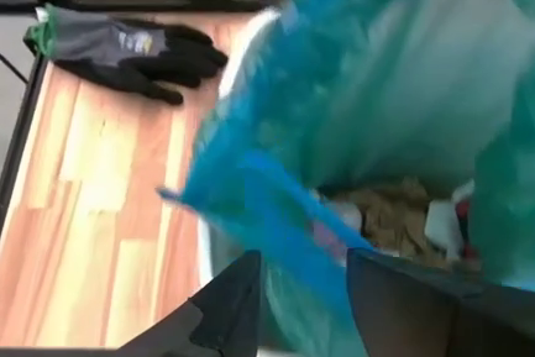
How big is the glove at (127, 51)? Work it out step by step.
Real size: about 24.8 cm
Endpoints: (33, 27), (216, 74)
Size in the image = sqrt((216 - 33)^2 + (74 - 27)^2) = 189 px
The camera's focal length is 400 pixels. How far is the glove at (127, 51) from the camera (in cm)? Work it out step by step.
Depth = focal length * real size / size in the image = 400 * 24.8 / 189 = 52.5 cm
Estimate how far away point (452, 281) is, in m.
0.068
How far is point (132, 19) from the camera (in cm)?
54.5
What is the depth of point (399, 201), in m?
0.349
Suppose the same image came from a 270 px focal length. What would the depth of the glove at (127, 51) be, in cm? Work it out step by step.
Depth = focal length * real size / size in the image = 270 * 24.8 / 189 = 35.4 cm
